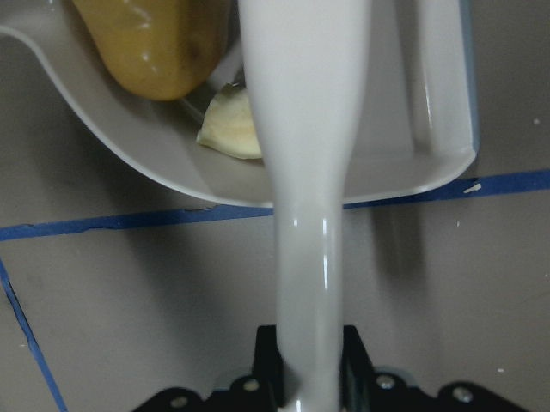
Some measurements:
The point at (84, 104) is five centimetres above the tabletop.
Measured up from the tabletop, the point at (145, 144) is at four centimetres.
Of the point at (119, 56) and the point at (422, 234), the point at (119, 56) is higher.
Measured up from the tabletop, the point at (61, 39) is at four centimetres.
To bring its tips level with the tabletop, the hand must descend eight centimetres.
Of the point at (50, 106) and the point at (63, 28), the point at (63, 28) is higher.
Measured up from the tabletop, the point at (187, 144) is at two centimetres.
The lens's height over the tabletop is twenty centimetres.
